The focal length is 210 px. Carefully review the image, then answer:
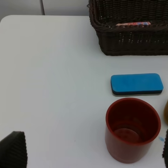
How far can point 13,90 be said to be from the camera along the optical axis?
0.48m

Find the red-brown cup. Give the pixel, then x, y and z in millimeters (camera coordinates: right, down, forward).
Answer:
(132, 127), at (92, 82, 401)

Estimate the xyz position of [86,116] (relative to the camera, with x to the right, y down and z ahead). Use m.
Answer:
(0.006, 0.065, 0.434)

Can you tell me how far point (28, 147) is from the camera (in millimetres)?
393

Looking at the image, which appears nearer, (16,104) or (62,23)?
(16,104)

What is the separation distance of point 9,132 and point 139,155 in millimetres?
242

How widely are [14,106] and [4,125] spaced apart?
43mm

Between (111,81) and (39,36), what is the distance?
0.26 metres

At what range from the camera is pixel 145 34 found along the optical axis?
18.74 inches

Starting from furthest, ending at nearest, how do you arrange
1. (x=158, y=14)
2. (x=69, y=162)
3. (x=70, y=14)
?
(x=70, y=14) → (x=158, y=14) → (x=69, y=162)

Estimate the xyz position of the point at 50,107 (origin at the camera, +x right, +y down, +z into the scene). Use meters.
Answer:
(-0.071, 0.050, 0.448)

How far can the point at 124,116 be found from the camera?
1.260 feet

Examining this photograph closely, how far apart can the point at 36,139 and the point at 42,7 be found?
46.3cm

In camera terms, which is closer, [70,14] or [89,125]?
[89,125]

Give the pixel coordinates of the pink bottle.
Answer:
(132, 24)

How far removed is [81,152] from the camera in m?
0.39

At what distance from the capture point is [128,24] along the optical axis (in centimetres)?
60.4

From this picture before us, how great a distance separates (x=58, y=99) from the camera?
461 mm

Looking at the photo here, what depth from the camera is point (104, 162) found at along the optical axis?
37.4 centimetres
